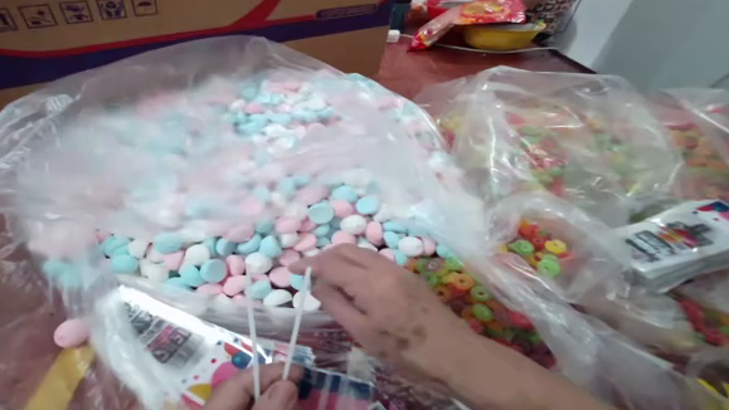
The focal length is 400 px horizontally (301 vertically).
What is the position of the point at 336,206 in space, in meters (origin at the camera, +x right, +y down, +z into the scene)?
(-0.031, 0.000, 0.401)

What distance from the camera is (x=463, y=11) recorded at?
1025mm

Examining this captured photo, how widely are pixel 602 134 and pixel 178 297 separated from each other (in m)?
0.509

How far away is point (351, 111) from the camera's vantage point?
0.526 m

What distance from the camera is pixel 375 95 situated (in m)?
0.565

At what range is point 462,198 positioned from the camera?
0.438m

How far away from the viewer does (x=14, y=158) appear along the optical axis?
27.0cm

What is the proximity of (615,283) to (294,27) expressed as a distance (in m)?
0.606

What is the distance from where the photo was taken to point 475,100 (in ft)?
1.482

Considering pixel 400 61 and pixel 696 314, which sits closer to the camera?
pixel 696 314

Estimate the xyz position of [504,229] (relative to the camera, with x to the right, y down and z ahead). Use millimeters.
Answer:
(116, 24, 380)

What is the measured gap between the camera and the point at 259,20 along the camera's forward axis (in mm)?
541

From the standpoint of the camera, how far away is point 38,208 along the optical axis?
0.273 metres

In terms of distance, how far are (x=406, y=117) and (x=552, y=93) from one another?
0.172 meters

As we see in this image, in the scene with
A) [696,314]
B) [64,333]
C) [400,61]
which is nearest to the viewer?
[64,333]

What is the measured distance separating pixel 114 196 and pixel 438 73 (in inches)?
31.77

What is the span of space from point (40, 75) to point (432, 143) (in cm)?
50.2

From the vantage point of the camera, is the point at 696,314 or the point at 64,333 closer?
the point at 64,333

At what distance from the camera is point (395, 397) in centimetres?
32.6

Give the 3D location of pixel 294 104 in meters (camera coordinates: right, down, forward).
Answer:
(-0.096, -0.184, 0.516)

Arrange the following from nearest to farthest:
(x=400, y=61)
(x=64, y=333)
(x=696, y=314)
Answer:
(x=64, y=333), (x=696, y=314), (x=400, y=61)

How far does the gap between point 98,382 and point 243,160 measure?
0.928ft
